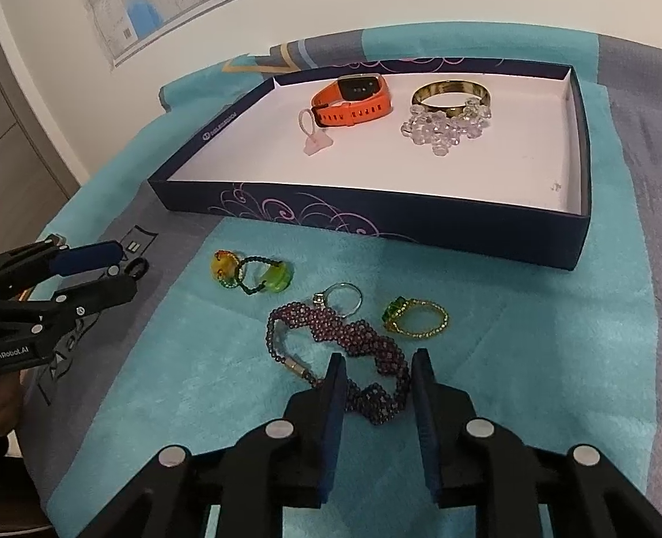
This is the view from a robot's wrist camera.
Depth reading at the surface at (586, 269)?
about 5 in
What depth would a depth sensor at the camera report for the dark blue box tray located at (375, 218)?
about 6 in
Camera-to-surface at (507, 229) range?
about 5 in
